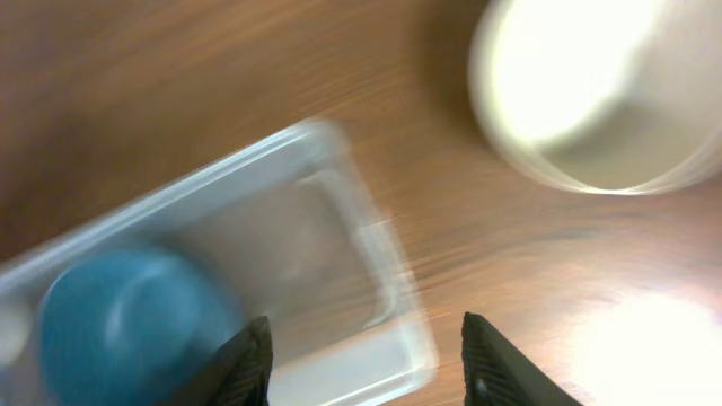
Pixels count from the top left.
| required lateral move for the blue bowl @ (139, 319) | left |
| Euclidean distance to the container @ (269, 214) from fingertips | 25.8 cm |
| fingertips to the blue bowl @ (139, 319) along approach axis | 18.1 cm |
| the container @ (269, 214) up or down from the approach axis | down |
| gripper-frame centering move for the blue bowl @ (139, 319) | left: 19.9 cm, then down: 16.2 cm |
